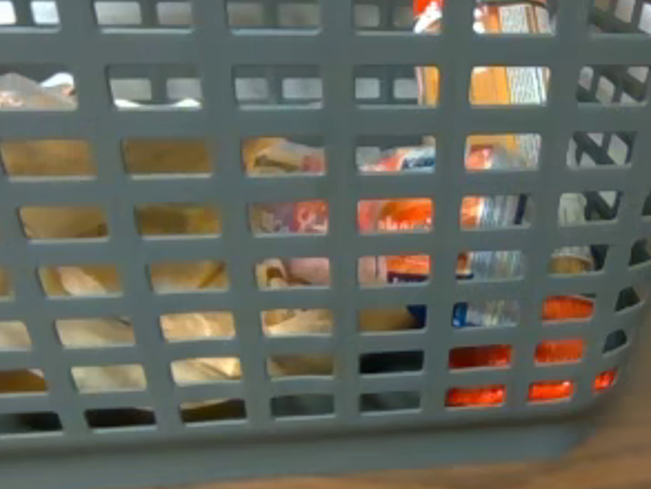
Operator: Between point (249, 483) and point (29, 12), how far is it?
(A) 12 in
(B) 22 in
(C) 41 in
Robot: (A)
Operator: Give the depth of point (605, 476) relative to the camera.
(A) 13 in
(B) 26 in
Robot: (A)
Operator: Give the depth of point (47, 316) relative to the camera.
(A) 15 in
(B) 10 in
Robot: (B)
